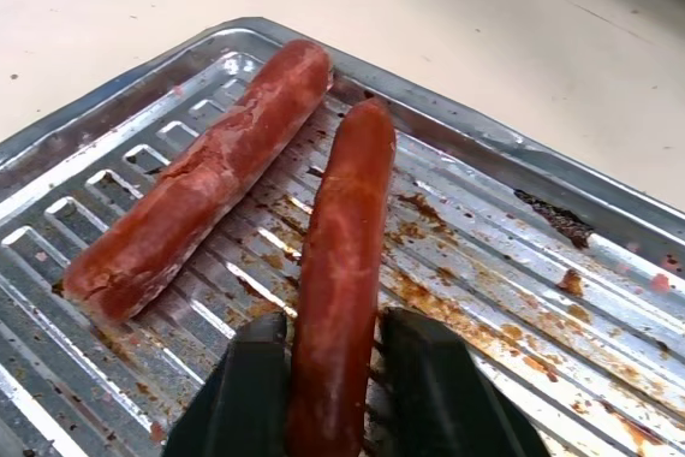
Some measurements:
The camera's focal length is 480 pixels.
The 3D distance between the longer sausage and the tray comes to 4.8 cm.
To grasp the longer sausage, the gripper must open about 1.7 cm.
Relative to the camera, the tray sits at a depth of 12.4 cm.
